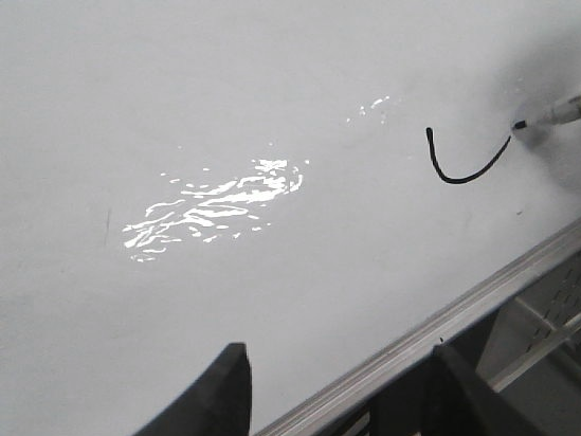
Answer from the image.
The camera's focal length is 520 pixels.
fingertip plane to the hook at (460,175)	20.9 centimetres.
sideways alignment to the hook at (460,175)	Right: 7.7 centimetres.
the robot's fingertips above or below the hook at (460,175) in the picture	Below.
